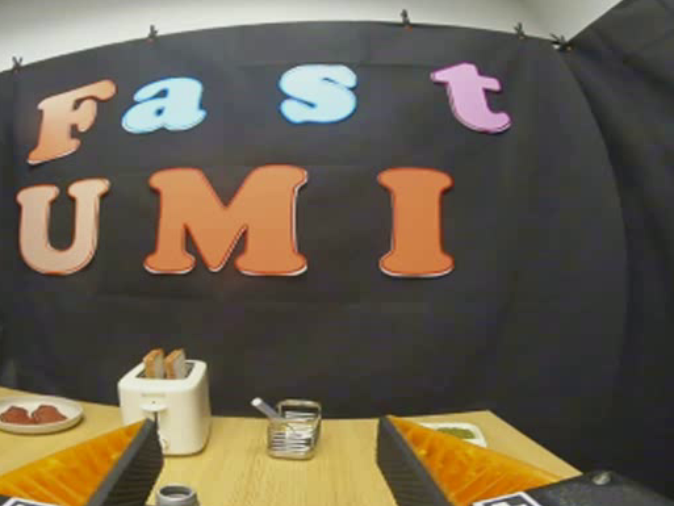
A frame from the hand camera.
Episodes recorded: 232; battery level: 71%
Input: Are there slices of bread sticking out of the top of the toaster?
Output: Yes, slices of bread are sticking out of the top of the toaster.
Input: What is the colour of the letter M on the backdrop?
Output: Orange
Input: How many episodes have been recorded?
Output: A total of 232 episodes have been recorded.
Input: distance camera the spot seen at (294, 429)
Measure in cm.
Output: 60 cm.
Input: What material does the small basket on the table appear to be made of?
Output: Metal wire
